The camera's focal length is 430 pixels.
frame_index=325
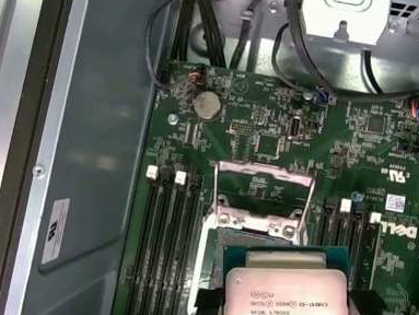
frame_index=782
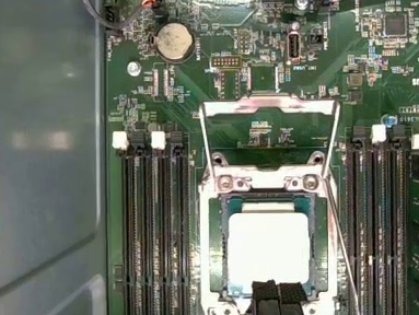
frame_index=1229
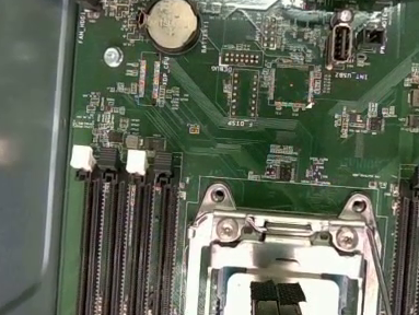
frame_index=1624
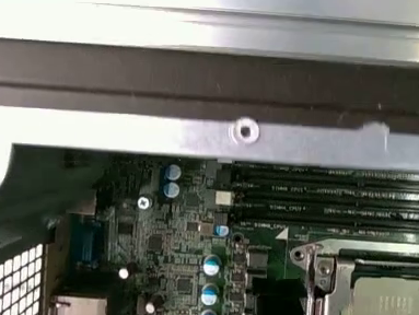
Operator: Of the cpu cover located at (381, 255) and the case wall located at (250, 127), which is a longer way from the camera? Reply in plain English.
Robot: The cpu cover is more distant.
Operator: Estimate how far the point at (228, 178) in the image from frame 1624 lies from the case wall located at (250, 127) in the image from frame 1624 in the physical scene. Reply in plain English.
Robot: Around 13.3cm, point to point.
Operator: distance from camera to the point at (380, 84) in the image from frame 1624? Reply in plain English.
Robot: That's 7.3cm.
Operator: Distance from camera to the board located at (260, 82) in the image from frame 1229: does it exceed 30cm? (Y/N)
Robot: N.
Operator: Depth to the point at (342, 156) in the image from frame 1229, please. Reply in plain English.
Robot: It's 16.8cm away.
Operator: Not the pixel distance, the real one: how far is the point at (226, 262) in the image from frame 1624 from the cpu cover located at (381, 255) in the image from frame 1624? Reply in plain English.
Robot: About 8.0cm.
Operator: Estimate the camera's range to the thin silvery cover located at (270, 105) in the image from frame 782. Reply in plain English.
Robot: I'd say 23.1cm.
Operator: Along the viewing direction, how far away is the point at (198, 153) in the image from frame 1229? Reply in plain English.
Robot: The depth is 17.5cm.
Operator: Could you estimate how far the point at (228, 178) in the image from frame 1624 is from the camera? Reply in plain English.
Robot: 20.8cm.
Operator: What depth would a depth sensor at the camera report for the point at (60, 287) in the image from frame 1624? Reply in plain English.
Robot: Looks like 21.1cm.
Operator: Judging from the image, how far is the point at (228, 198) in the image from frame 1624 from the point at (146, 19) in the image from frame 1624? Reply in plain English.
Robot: Approximately 12.0cm.
